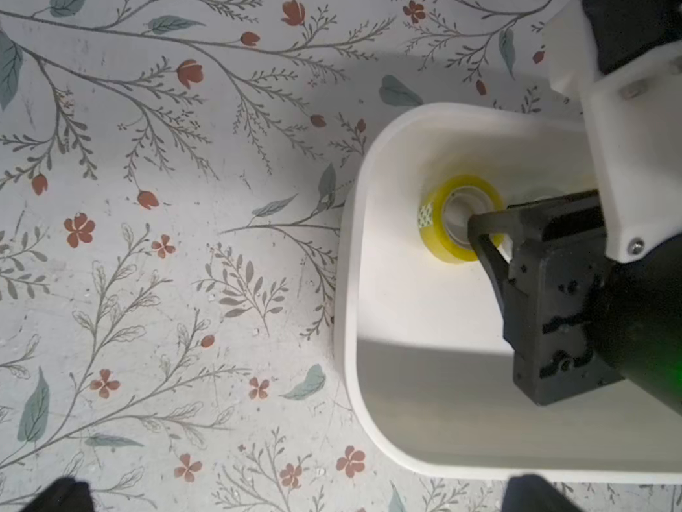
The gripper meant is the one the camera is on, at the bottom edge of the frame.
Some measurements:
Question: Say how far the tool tip is from the yellow roll seen at <463, 196>. Don't use digits.
Answer: twenty-one centimetres

